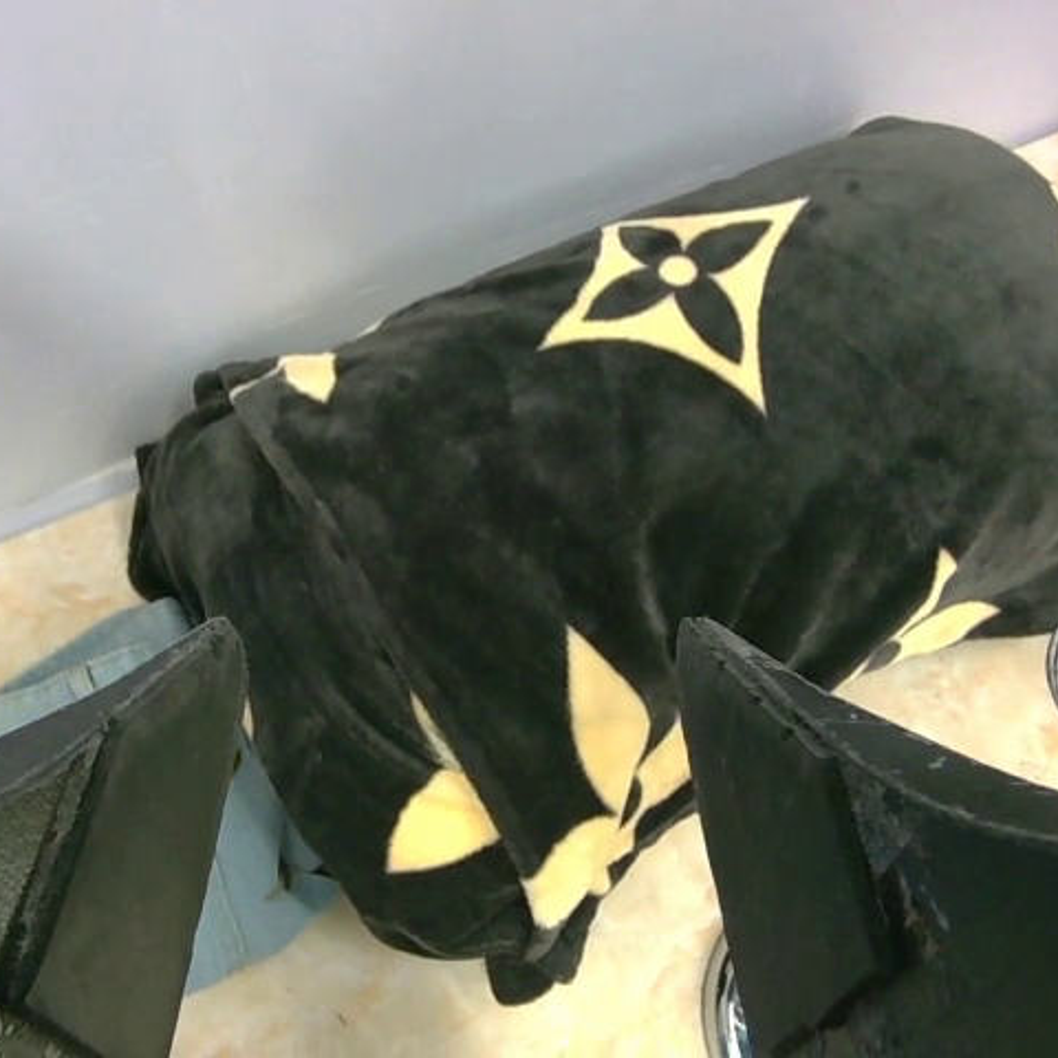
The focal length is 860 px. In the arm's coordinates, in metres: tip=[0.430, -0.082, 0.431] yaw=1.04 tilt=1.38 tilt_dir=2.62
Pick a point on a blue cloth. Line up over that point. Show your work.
Blue cloth: at (252, 915)
Going straight down, the gripper lands at: (506, 867)
Gap right in the picture ≈ -0.144 m
Gap up in the picture ≈ -0.013 m
Picture right, in the arm's axes = (cos(yaw), sin(yaw)) = (cos(1.04), sin(1.04)) = (0.506, 0.862)
Picture up, in the arm's axes = (-sin(yaw), cos(yaw)) = (-0.862, 0.506)
Move = gap right * picture right + gap up * picture up = -0.144 * (0.506, 0.862) + (-0.013) * (-0.862, 0.506) = (-0.062, -0.131) m
New position = tip + move = (0.430, -0.082) + (-0.062, -0.131) = (0.368, -0.213) m
Length of the move = sqrt((-0.062)^2 + (-0.131)^2) = 0.145 m
Lined up before the move (within 0.02 m)? 0.145 >= 0.02, so no
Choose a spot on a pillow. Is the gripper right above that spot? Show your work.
Pillow: at (821, 406)
Going straight down, the gripper lands at: (506, 867)
Gap right in the picture ≈ 0.156 m
Gap up in the picture ≈ 0.195 m
Picture right, in the arm's axes = (cos(yaw), sin(yaw)) = (cos(1.04), sin(1.04)) = (0.506, 0.862)
Picture up, in the arm's axes = (-sin(yaw), cos(yaw)) = (-0.862, 0.506)
Move = gap right * picture right + gap up * picture up = 0.156 * (0.506, 0.862) + 0.195 * (-0.862, 0.506) = (-0.089, 0.233) m
New position = tip + move = (0.430, -0.082) + (-0.089, 0.233) = (0.341, 0.151) m
Length of the move = sqrt((-0.089)^2 + 0.233^2) = 0.249 m
Lined up (within 0.02 m)? 0.249 >= 0.02, so no
